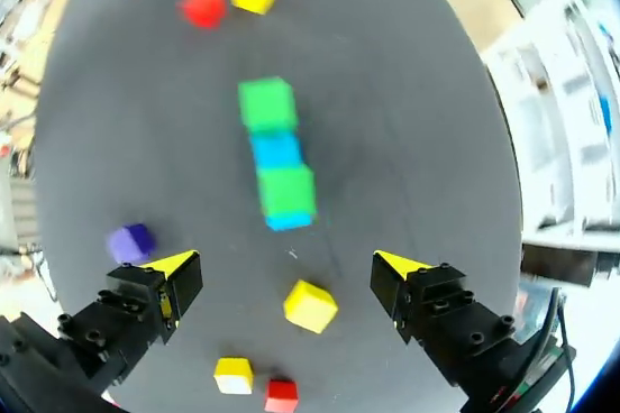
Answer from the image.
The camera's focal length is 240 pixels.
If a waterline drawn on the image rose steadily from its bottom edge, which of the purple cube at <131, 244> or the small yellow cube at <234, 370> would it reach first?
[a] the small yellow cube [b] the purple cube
a
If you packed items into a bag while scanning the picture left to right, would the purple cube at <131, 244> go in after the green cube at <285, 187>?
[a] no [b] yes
a
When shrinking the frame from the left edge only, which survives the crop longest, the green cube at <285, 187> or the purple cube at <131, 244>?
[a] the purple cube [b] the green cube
b
